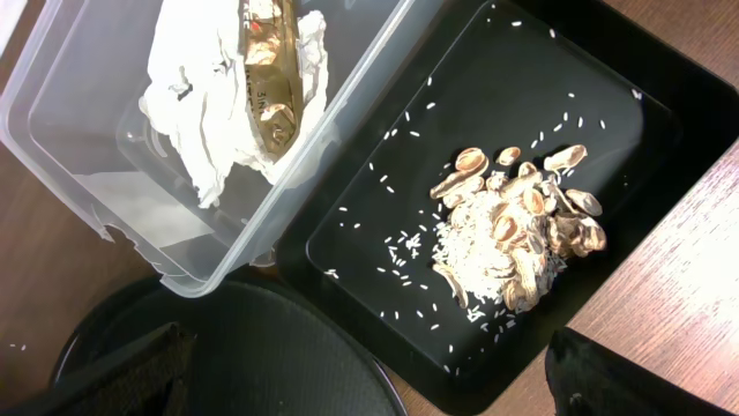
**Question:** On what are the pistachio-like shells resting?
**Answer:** In the black rectangular tray, on and around a pile of rice-like grains

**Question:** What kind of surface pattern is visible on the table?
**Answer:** The table has a brown wood-grain pattern.

**Question:** Any idea how far the surface at (637, 333) is from the surface at (449, 169)? Reply in plain English.
**Answer:** Around 0.18 m, point to point.

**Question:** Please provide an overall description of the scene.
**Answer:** A black rectangular tray holding pale, rice-like grains and brownish shells sits on a wooden table. Beside it is a clear plastic container with crumpled white paper and a gold-coloured wrapper inside. Part of a round black object is visible at the lower left, and dark gripper fingers appear along the bottom edge.

